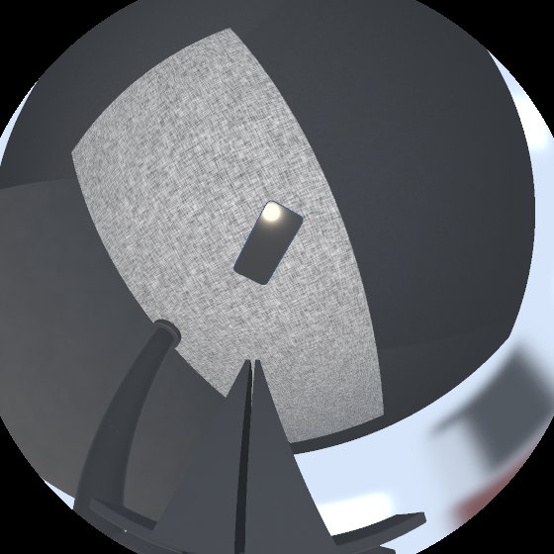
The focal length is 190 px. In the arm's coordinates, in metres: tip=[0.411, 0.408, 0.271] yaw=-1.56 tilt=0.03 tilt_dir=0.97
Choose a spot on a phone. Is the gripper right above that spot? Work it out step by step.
Phone: pixel (267, 242)
Going straight down, the gripper lands at: (266, 245)
Offset right in the image ≈ 0.001 m
Offset up in the image ≈ 0.006 m
Image right, in the arm's axes = (cos(yaw), sin(yaw)) = (cos(-1.56), sin(-1.56)) = (0.011, -1.000)
Image up, in the arm's axes = (-sin(yaw), cos(yaw)) = (1.000, 0.011)
Move = offset right × image right + offset up × image up = 0.001 × (0.011, -1.000) + 0.006 × (1.000, 0.011) = (0.006, -0.001) m
Goal = tip + move = (0.411, 0.408) + (0.006, -0.001) = (0.417, 0.407) m
Length of the move = √(0.006² + (-0.001)²) = 0.006 m
Lined up (within 0.02 m)? 0.006 < 0.02, so yes
